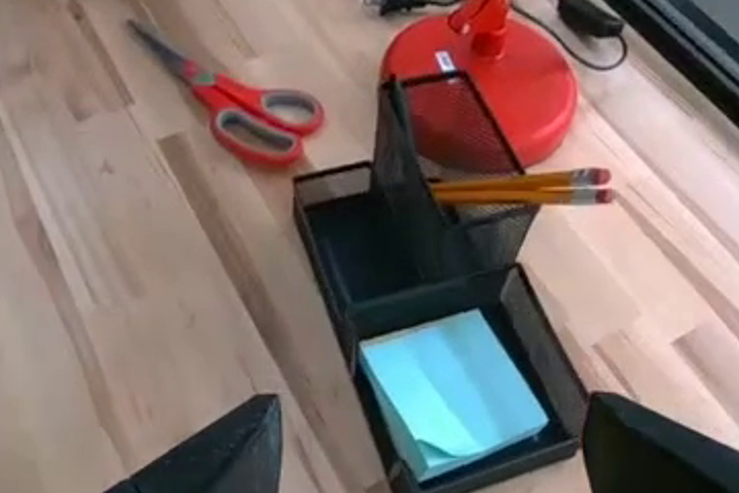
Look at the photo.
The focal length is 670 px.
Reading the photo left to right like a line of English text, do you come to the scissors seen at 253,130 before or after the photo's centre? Answer: before
If the camera had to face the scissors seen at 253,130 squarely, which way would it rotate, right or left? Answer: left
